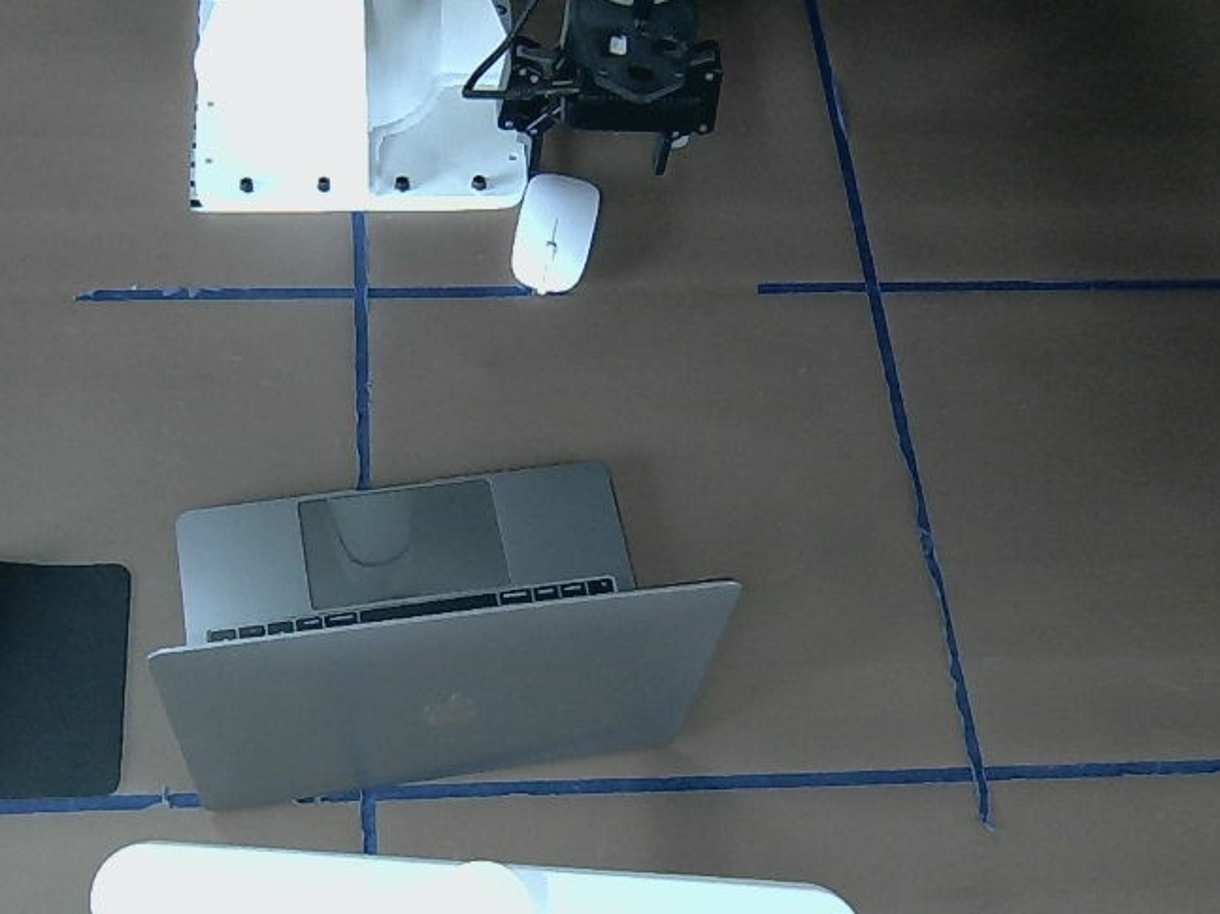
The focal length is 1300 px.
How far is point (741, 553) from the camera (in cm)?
92.0
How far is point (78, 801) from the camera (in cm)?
82.5
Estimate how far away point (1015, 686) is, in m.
0.887
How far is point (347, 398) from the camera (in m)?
0.960
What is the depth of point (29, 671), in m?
0.858
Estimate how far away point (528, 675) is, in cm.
71.5
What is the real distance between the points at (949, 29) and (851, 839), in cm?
74.9
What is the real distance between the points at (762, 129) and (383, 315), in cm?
36.9
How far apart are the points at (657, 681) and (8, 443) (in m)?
0.497
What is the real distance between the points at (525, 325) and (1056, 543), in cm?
41.9
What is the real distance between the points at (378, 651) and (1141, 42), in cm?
96.4
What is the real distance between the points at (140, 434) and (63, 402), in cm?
6.3
